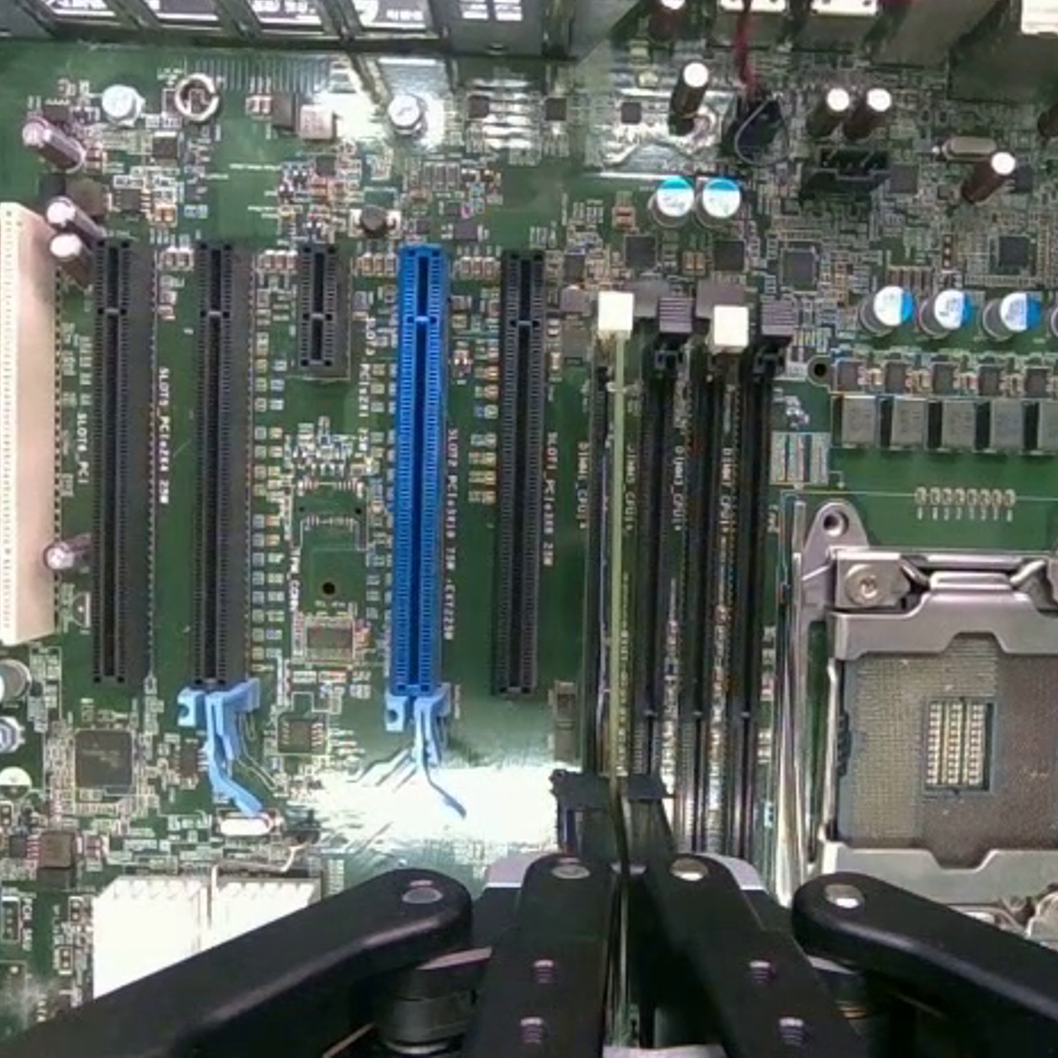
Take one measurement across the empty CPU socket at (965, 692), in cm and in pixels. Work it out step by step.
True size: about 7.7 cm
Edge pixels: (952, 549), (985, 905)
Size in the image = sqrt((985 - 952)^2 + (905 - 549)^2) = 358 px
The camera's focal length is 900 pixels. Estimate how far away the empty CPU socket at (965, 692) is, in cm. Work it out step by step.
Distance = focal length * true size / size in the image = 900 * 7.7 / 358 = 19.4 cm
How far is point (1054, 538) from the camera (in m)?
0.19
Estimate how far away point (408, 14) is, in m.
0.17
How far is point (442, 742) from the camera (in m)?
0.19
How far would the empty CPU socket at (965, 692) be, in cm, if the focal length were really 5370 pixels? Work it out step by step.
Distance = focal length * true size / size in the image = 5370 * 7.7 / 358 = 115.5 cm
